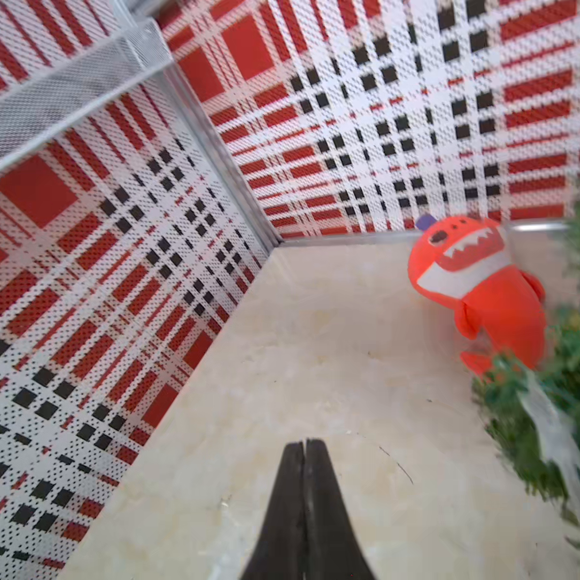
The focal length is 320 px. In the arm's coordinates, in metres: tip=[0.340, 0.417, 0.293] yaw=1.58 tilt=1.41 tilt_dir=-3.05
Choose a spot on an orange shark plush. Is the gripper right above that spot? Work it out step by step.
Orange shark plush: at (464, 272)
Going straight down, the gripper lands: below the image
Error right in the image ≈ 0.114 m
Error up in the image ≈ 0.259 m
Image right, in the arm's axes = (cos(yaw), sin(yaw)) = (cos(1.58), sin(1.58)) = (-0.009, 1.000)
Image up, in the arm's axes = (-sin(yaw), cos(yaw)) = (-1.000, -0.009)
Move = error right × image right + error up × image up = 0.114 × (-0.009, 1.000) + 0.259 × (-1.000, -0.009) = (-0.260, 0.112) m
Target = tip + move = (0.340, 0.417) + (-0.260, 0.112) = (0.080, 0.529) m
Distance to move = √((-0.260)² + 0.112²) = 0.283 m
Lined up (within 0.02 m)? 0.283 ≥ 0.02, so no
